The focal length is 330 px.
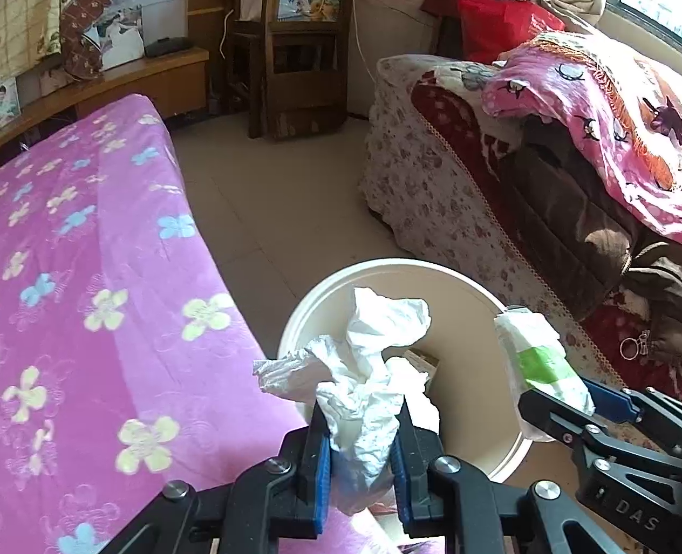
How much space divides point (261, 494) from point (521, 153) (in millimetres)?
527

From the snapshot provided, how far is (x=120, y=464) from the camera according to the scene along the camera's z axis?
0.429 ft

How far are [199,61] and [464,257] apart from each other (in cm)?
119.2

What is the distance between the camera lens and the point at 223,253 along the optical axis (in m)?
0.841

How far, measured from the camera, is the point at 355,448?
85 mm

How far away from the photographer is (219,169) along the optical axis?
43.75 inches

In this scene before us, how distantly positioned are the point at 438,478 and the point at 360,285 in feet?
0.991

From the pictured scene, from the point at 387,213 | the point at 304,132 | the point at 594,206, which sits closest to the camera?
the point at 594,206

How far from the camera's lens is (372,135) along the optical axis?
2.731 feet

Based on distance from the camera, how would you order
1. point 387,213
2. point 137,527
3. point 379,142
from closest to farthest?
point 137,527, point 379,142, point 387,213

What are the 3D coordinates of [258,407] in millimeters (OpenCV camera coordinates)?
(-46, 70, 168)

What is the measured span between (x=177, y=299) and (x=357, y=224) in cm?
78.7

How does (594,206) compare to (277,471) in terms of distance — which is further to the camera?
(594,206)

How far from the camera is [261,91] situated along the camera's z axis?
1.117m

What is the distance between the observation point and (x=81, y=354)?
16.9cm

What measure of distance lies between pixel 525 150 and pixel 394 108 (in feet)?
1.208

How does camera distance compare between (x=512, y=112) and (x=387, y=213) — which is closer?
(x=512, y=112)

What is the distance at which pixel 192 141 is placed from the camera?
125.0 cm

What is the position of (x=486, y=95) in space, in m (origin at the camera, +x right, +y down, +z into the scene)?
(0.227, -0.300, 0.439)

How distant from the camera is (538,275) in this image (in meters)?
0.474

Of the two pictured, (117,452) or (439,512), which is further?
(117,452)

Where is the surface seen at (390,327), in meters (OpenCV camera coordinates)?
(0.018, 0.018, 0.118)

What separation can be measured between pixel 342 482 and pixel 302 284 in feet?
2.357
